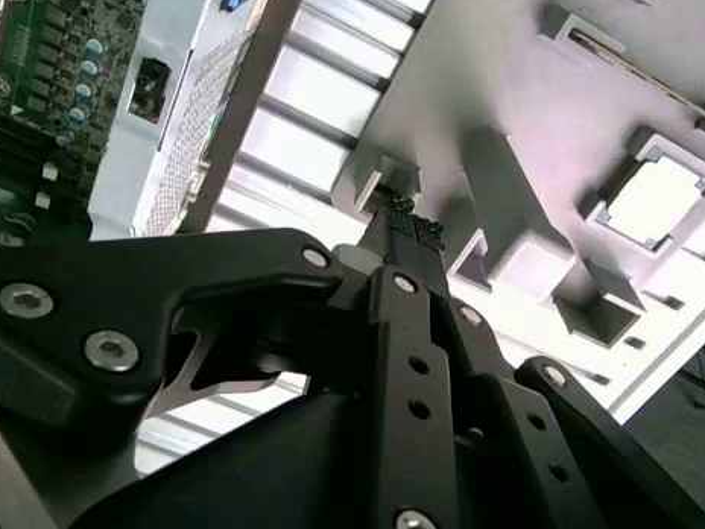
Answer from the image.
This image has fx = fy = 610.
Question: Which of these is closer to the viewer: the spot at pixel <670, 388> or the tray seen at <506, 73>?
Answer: the tray seen at <506, 73>

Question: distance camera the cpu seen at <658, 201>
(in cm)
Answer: 36.1 centimetres

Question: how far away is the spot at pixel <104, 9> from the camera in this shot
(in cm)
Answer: 31.9 centimetres

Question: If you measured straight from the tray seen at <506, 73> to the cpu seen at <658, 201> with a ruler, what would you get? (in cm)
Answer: 12.0 centimetres

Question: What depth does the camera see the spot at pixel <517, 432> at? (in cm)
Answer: 8.8 centimetres

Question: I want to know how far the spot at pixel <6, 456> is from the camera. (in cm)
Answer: 6.9 centimetres

